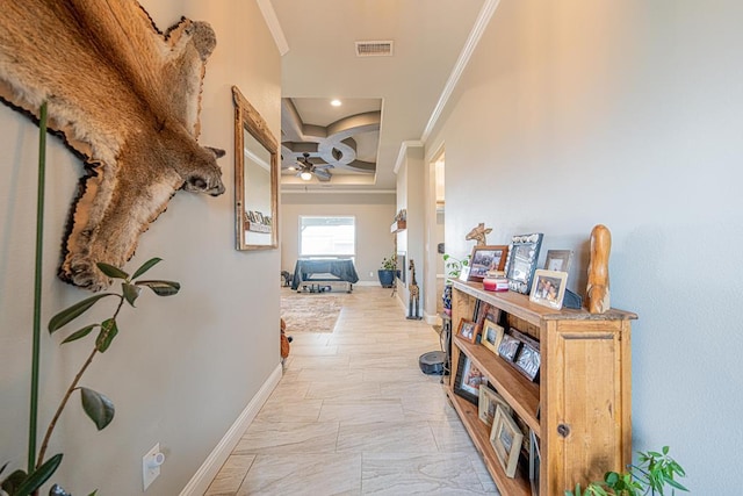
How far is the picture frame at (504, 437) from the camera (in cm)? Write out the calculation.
Opposite edges: (497, 405), (512, 478)
True span ≈ 34.7 cm
Apparent span = √((512 − 497)² + (478 − 405)²) = 75 px
Focal length ≈ 290 px
Distance = focal length × true span ÷ apparent span = 290 × 34.7 ÷ 75 = 134.2 cm
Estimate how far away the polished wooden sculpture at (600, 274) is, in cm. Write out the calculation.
Opposite edges: (599, 224), (597, 313)
True span ≈ 29.5 cm
Apparent span = √((599 − 597)² + (313 − 224)²) = 89 px
Distance = focal length × true span ÷ apparent span = 290 × 29.5 ÷ 89 = 96.1 cm
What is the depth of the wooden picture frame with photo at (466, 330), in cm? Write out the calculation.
Opposite edges: (470, 320), (464, 339)
True span ≈ 13.4 cm
Apparent span = √((470 − 464)² + (339 − 320)²) = 20 px
Distance = focal length × true span ÷ apparent span = 290 × 13.4 ÷ 20 = 194.3 cm
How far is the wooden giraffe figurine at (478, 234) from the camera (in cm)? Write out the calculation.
Opposite edges: (485, 224), (475, 244)
True span ≈ 15.3 cm
Apparent span = √((485 − 475)² + (244 − 224)²) = 22 px
Distance = focal length × true span ÷ apparent span = 290 × 15.3 ÷ 22 = 201.7 cm
